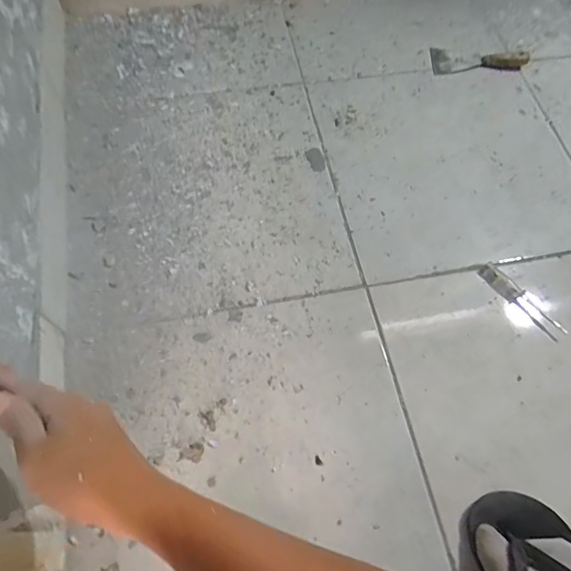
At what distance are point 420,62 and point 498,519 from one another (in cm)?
73.7

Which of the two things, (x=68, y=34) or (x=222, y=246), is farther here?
(x=68, y=34)

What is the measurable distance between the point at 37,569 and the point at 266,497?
0.233 m

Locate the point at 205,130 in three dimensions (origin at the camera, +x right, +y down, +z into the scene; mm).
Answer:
(-130, -251, 762)

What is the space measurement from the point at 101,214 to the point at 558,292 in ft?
2.198

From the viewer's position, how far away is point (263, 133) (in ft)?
2.525

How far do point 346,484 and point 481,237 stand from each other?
0.400 metres

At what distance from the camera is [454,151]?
0.758 meters

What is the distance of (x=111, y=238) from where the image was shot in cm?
67.3

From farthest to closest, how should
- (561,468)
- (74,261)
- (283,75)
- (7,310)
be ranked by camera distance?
(283,75)
(74,261)
(561,468)
(7,310)

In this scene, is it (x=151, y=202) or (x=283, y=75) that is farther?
(x=283, y=75)

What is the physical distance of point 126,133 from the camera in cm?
75.4

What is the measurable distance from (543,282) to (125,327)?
22.96 inches

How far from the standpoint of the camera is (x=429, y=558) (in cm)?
51.6

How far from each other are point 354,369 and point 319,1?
0.717 meters

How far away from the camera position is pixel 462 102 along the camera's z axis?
79.7 centimetres

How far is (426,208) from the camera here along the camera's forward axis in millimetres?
711

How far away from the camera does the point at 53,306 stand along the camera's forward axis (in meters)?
0.618

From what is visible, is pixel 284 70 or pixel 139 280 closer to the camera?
pixel 139 280

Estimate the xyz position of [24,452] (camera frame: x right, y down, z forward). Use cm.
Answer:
(-16.9, 10.8, 30.5)

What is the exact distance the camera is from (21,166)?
0.555m

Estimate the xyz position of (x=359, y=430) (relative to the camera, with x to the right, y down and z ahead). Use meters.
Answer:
(0.090, 0.176, 0.572)

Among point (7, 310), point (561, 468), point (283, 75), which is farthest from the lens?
point (283, 75)
